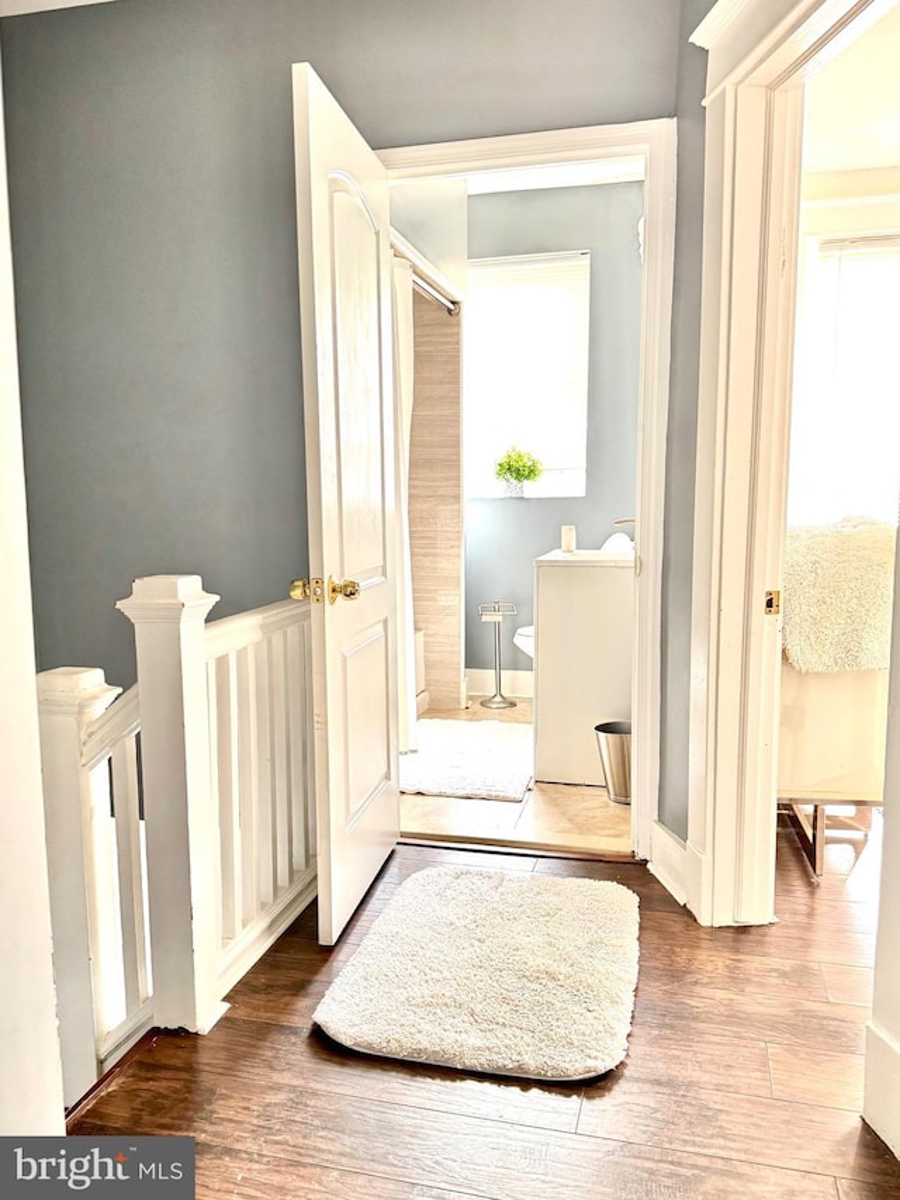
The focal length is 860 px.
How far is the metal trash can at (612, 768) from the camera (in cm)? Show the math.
Edges: (614, 721), (614, 803)
Real span: about 31.7 cm
Span in pixels = 803 - 721 = 82 px
Distance = focal length * real span / span in pixels = 860 * 31.7 / 82 = 332.5 cm
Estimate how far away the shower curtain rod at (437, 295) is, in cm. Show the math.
Edges: (412, 281), (460, 312)
Real span: about 28.6 cm
Span in pixels = sqrt((460 - 412)^2 + (312 - 281)^2) = 57 px
Distance = focal length * real span / span in pixels = 860 * 28.6 / 57 = 431.5 cm
